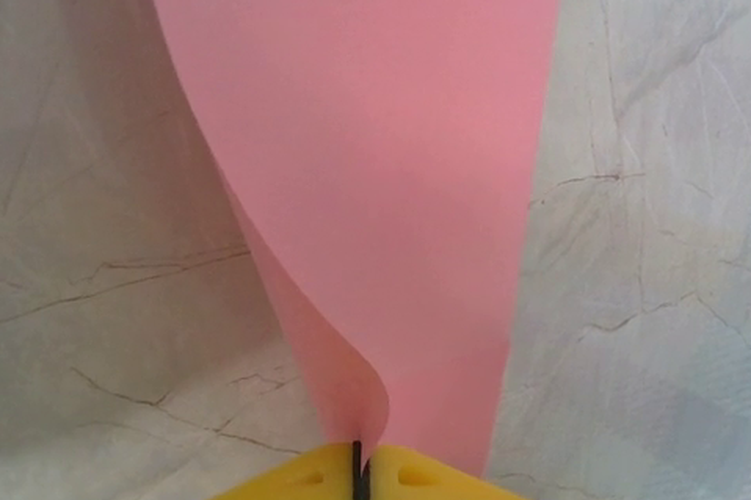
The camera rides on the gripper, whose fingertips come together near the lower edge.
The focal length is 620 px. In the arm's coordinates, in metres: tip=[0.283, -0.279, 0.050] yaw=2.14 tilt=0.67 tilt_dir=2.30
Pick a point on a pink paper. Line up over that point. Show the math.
Pink paper: at (358, 18)
Where the gripper would land: (257, 387)
Gap right in the image ≈ 0.023 m
Gap up in the image ≈ 0.065 m
Image right, in the arm's axes = (cos(yaw), sin(yaw)) = (cos(2.14), sin(2.14)) = (-0.539, 0.842)
Image up, in the arm's axes = (-sin(yaw), cos(yaw)) = (-0.842, -0.539)
Move = gap right × image right + gap up × image up = 0.023 × (-0.539, 0.842) + 0.065 × (-0.842, -0.539) = (-0.067, -0.016) m
New position = tip + move = (0.283, -0.279) + (-0.067, -0.016) = (0.216, -0.295) m
Length of the move = √((-0.067)² + (-0.016)²) = 0.069 m
Lined up already (within 0.02 m)? 0.069 ≥ 0.02, so no
